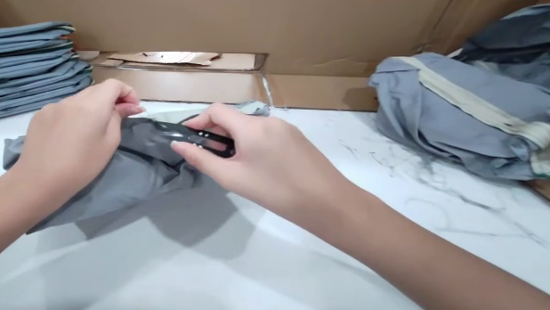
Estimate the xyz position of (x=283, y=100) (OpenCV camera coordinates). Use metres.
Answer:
(0.021, -0.139, 0.573)

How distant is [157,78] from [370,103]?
1.464 ft

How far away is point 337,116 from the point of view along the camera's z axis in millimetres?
556

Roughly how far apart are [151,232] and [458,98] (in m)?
0.494

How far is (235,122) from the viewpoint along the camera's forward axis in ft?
0.614

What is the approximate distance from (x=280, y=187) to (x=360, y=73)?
61.1cm

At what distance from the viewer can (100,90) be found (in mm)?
172

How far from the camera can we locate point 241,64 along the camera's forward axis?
0.682 m

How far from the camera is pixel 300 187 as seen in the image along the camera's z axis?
0.189 meters

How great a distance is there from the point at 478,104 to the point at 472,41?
0.637 ft

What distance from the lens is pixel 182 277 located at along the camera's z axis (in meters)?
0.288

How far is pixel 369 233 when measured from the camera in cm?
20.1

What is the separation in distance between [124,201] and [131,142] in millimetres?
64

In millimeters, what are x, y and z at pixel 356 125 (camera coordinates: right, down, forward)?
(130, -70, 535)

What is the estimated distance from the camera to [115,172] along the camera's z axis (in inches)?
8.97

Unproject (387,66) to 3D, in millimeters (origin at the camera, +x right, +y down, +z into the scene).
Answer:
(189, -202, 528)

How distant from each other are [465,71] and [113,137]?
1.779 feet

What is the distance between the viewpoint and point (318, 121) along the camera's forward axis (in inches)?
21.07
